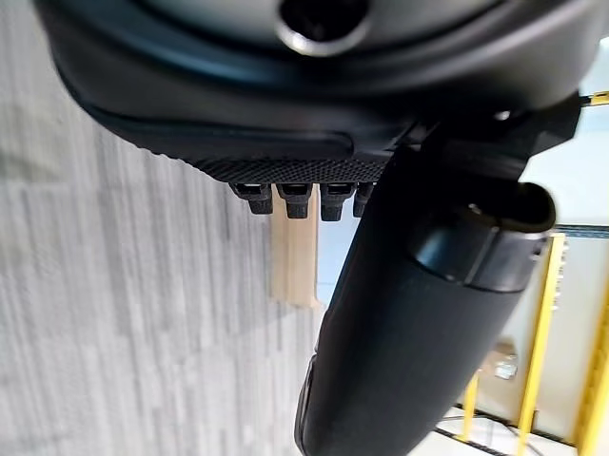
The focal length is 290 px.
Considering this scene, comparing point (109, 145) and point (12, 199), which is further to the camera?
point (109, 145)

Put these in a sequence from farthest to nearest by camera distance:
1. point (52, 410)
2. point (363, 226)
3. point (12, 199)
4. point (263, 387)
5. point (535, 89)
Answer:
point (263, 387), point (52, 410), point (12, 199), point (363, 226), point (535, 89)

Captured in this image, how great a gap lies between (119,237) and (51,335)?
0.21m

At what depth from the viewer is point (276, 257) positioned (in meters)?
1.01

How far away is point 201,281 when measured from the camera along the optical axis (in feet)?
2.55

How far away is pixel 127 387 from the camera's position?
0.65 m

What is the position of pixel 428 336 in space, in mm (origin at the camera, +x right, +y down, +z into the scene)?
(24, 21, 64)

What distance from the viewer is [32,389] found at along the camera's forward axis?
50.6 centimetres

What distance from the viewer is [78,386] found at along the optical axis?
56.8cm

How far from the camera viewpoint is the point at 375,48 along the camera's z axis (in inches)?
1.71

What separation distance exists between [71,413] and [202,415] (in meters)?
0.34

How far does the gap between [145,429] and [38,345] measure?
33.1 centimetres

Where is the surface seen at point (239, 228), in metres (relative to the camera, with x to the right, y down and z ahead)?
(-0.237, -0.042, 0.865)

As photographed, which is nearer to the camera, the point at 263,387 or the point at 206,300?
the point at 206,300

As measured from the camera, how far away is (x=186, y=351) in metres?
0.76

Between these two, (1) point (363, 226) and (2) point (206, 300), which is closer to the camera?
(1) point (363, 226)

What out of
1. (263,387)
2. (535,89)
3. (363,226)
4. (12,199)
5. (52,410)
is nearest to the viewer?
(535,89)

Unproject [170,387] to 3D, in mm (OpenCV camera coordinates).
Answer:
(-375, 367, 735)

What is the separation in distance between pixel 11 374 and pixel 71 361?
88 millimetres

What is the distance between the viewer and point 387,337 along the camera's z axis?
2.61 inches

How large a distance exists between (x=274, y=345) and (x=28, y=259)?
0.75 m

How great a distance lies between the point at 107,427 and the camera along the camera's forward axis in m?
0.62

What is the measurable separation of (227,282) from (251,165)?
80.8 centimetres
